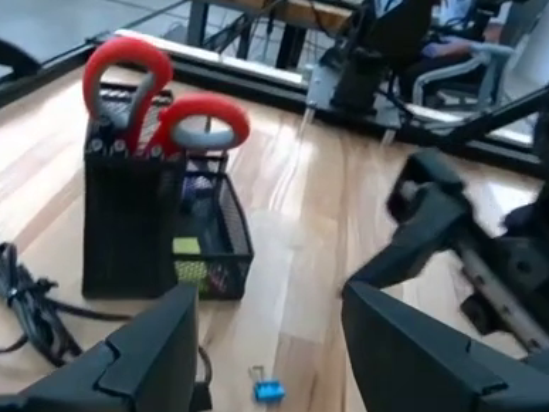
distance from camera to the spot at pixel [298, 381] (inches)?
It's about 10.3 in away.
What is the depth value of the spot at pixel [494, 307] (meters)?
Its depth is about 0.247 m.
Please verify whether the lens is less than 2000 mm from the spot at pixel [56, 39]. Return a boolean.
False
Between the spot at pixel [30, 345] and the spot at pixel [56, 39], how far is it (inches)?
Just about 126.7 in.
